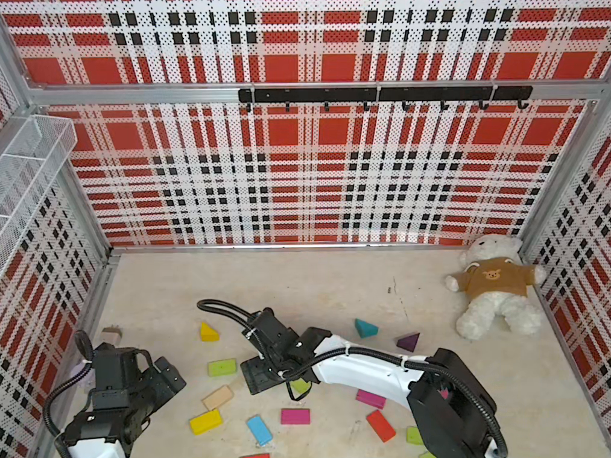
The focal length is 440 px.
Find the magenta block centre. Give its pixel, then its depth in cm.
(288, 416), 91.9 cm
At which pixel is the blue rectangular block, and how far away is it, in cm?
(261, 432), 90.3 cm
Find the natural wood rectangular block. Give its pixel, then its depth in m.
(218, 398), 0.947 m
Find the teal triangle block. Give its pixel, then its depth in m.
(366, 329), 1.047 m
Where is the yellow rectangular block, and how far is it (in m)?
(205, 421), 0.914 m
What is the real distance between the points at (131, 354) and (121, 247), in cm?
71.0
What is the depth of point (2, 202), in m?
0.790
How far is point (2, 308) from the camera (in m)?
0.856
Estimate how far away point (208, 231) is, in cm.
125.8
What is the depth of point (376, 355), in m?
0.608
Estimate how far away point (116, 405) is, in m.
0.630
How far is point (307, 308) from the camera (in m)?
1.108
